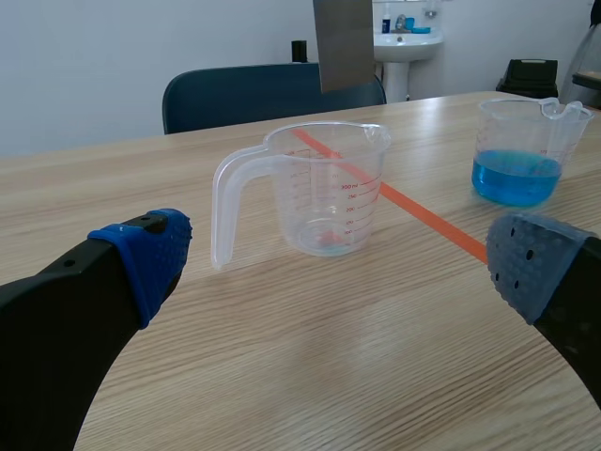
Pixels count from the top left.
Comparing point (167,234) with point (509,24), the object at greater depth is point (509,24).
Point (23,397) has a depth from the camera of 2.4 in.
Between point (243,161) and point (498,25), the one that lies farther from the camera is point (498,25).
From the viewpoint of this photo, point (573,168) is 17.4 in away.
